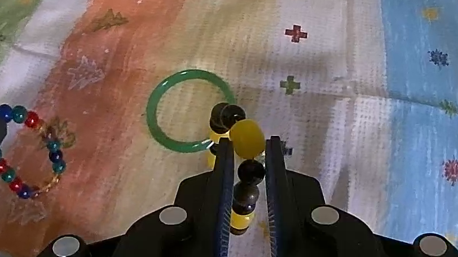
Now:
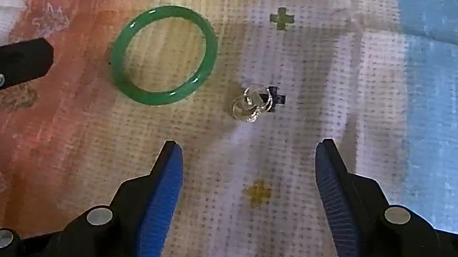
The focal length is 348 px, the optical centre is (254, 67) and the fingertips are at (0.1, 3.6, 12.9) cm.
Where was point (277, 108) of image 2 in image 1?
[285, 159]
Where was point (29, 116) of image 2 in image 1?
[69, 155]
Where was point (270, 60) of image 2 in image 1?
[280, 120]
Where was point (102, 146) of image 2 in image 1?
[137, 185]
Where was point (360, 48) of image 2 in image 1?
[354, 110]
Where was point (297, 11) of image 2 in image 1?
[302, 79]
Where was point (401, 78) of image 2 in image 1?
[386, 135]
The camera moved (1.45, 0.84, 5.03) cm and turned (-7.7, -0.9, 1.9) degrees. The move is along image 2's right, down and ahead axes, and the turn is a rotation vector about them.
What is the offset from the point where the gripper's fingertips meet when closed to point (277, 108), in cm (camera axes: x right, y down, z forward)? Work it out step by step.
In image 1: (285, 159)
Lens distortion: small
With the camera's turn undone = (285, 159) rotated by (7.7, 0.9, -1.9) degrees = (292, 109)
Parallax in x = 292 - 277 = 15 px
Pixels from centre = 292 - 254 = 38 px
Depth = (focal length * move right - pixels from centre * move ahead) / parallax = (348 * 1.45 - 38 * 5.03) / 15 = (504.6 - 191.14) / 15 = 313.46 / 15 = 20.9 cm
Right of the camera = (x - centre x) * depth / focal length = (277 - 254) * 20.9 / 348 = 1.4 cm
Down from the camera = (y - centre y) * depth / focal length = (108 - 67) * 20.9 / 348 = 2.5 cm
From the fingertips = (right, down, depth) - fingertips = (1.4, 2.5, 20.9) - (0.1, 3.6, 12.9) = (1.3, -1.1, 8.0) cm
Between the fingers? no
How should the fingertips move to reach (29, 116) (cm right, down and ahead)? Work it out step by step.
In image 1: (69, 155)
Lens distortion: too large to triangulate
Depth by eye: about 21.0 cm
Right of the camera: about -16.2 cm
Down from the camera: about 3.5 cm
From the fingertips = (right, down, depth) - fingertips = (-16.2, 3.5, 21.0) - (0.1, 3.6, 12.9) = (-16.3, -0.1, 8.1) cm
Between the fingers? no
